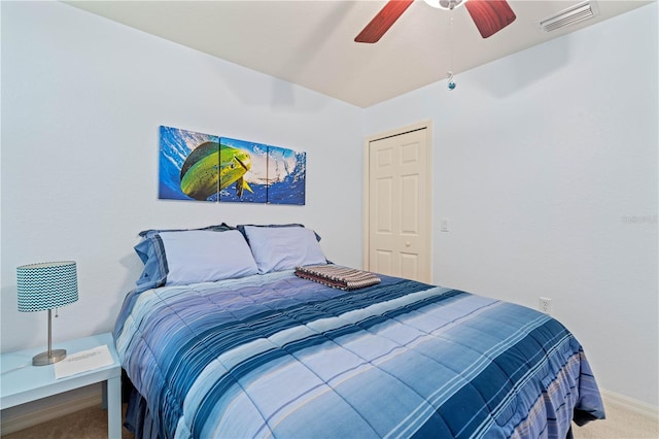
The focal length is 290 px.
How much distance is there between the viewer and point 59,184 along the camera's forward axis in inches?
69.9

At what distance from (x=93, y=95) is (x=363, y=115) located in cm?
264

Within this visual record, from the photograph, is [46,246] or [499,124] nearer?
[46,246]

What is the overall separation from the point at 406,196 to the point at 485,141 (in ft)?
2.98

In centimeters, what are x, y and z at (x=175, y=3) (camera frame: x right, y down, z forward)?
(-97, -136, 182)

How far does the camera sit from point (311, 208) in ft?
10.1

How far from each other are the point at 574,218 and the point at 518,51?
4.53ft

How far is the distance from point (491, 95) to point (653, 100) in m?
0.98

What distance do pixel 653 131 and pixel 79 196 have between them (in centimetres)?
359

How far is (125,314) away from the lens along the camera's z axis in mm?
1692

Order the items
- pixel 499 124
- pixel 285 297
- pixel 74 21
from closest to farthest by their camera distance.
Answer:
pixel 285 297, pixel 74 21, pixel 499 124

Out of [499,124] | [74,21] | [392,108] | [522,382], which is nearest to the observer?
[522,382]

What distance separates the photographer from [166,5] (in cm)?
184

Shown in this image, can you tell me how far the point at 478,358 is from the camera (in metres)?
0.95

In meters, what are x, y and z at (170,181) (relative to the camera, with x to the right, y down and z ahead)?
(-1.21, -0.28, 2.20)

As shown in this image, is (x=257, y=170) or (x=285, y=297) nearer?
(x=285, y=297)

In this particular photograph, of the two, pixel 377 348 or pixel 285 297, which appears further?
pixel 285 297

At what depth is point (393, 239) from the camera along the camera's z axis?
10.6 ft

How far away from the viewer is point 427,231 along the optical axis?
2.90m

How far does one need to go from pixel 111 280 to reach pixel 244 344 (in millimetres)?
1514

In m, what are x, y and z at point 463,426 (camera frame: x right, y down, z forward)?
(0.33, 0.51, 0.72)

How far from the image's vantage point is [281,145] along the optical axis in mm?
2832

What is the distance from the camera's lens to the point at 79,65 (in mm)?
1850
